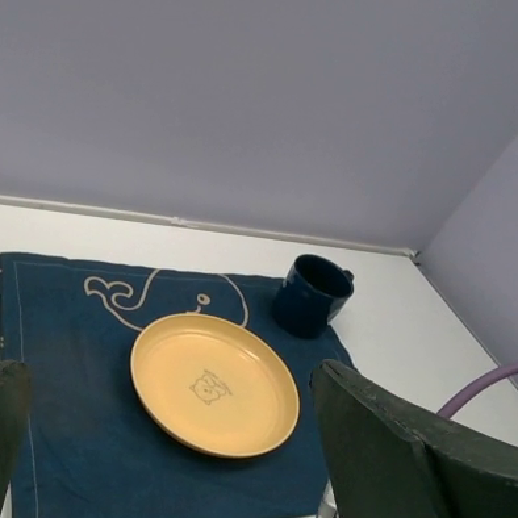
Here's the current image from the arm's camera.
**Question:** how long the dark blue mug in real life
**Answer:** 4.5 inches

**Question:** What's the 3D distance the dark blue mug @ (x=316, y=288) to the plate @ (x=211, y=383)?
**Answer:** 9.3 inches

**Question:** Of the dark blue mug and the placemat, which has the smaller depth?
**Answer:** the placemat

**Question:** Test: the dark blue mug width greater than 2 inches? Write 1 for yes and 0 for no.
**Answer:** 1

